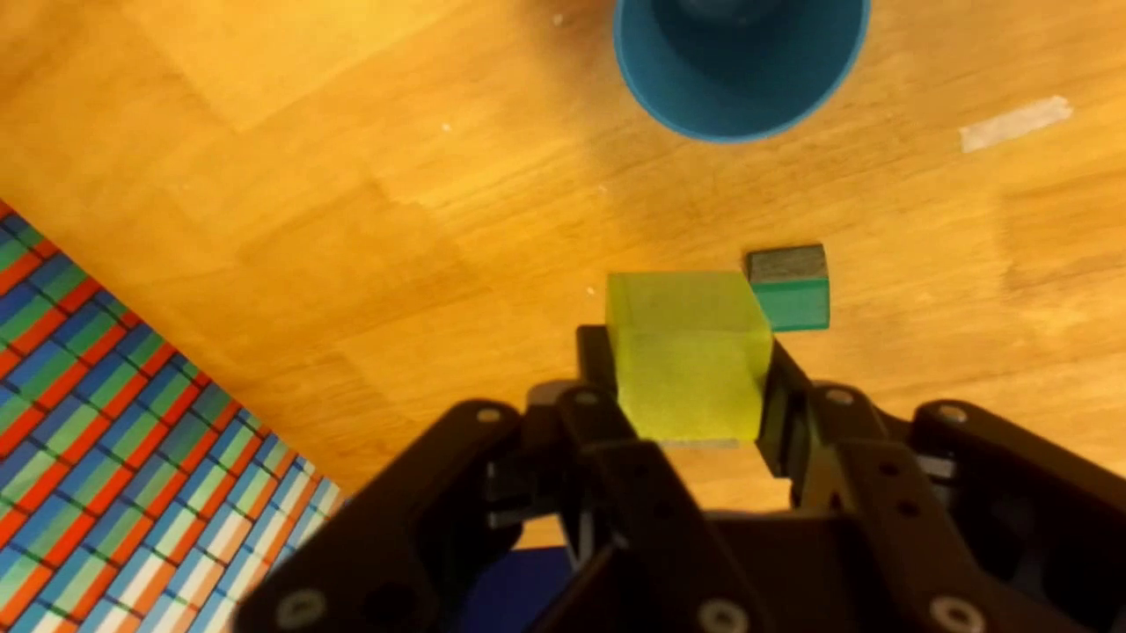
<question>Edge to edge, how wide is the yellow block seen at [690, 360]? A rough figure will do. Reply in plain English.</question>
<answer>That'd be about 0.04 meters.</answer>
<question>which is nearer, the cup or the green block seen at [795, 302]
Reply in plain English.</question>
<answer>Should be the cup.</answer>
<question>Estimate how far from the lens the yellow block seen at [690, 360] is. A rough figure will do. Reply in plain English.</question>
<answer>The camera is 0.14 meters from the yellow block seen at [690, 360].</answer>
